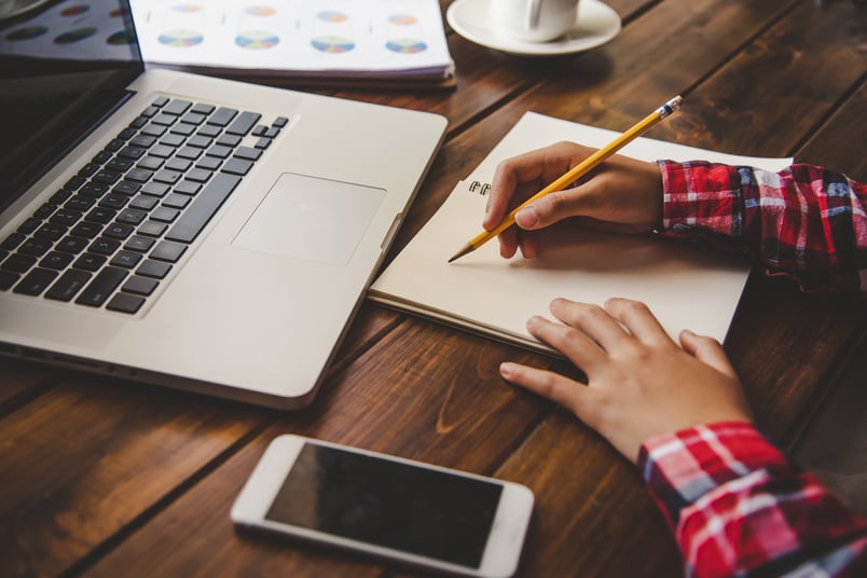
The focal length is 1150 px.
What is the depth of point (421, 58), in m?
0.91
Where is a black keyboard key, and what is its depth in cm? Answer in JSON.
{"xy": [203, 208], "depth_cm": 71.6}
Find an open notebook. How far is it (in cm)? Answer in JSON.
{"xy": [562, 267], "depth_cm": 71.8}
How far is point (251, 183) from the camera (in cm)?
74.4
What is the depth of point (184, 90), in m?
0.82
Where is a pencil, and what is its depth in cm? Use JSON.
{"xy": [576, 171], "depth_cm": 72.8}
